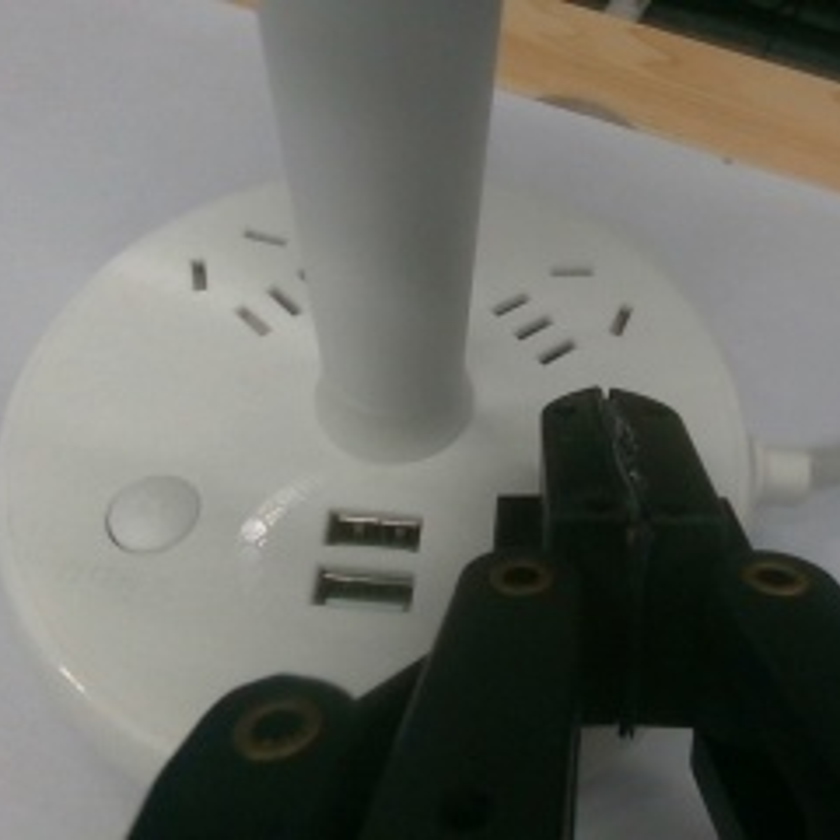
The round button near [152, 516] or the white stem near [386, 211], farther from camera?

The round button

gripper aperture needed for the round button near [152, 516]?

1.2 cm

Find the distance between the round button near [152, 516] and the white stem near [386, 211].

5.7 cm

